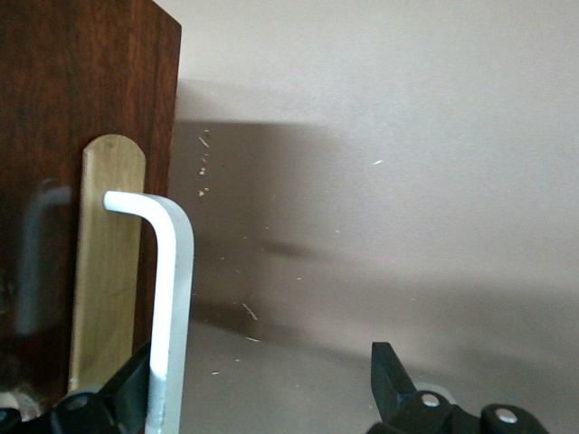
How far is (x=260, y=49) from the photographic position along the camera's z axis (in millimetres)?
270

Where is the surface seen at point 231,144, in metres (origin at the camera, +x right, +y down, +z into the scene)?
(-0.049, -0.061, 0.281)

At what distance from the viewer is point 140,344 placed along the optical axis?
170 millimetres

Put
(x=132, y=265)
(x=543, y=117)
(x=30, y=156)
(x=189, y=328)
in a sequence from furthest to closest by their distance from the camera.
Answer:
(x=189, y=328) → (x=543, y=117) → (x=132, y=265) → (x=30, y=156)

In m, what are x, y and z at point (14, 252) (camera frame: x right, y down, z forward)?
(-0.094, 0.011, 0.118)

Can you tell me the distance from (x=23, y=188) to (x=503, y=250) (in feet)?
0.820

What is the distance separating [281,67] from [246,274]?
0.534 ft

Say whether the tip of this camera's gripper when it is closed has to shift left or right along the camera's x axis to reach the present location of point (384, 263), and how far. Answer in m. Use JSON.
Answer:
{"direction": "right", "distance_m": 0.075}

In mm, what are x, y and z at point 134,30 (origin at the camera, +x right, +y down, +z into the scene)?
(-69, -83, 151)

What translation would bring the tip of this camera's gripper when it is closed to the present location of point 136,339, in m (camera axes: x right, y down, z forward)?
(-0.065, -0.005, 0.003)

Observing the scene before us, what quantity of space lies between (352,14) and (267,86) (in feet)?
0.257

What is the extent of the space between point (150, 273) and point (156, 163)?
0.176ft

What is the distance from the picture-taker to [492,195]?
0.730ft

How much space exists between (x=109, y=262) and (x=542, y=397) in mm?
261

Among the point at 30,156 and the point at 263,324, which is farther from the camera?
the point at 263,324

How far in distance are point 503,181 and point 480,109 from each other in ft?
0.157

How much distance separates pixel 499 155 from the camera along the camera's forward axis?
220mm

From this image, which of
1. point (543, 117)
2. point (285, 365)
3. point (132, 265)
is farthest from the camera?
point (285, 365)

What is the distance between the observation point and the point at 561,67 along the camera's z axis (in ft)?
0.684

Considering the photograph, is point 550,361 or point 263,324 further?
point 263,324

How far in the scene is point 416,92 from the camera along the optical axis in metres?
0.235

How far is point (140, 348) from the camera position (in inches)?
5.60

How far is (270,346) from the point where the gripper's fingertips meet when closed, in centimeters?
11.8

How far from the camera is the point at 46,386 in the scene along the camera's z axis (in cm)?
13.0

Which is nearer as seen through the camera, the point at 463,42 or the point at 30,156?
the point at 30,156

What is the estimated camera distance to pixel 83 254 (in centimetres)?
13.5

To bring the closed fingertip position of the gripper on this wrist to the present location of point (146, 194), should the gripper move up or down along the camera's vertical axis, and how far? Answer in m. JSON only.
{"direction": "up", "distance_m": 0.072}
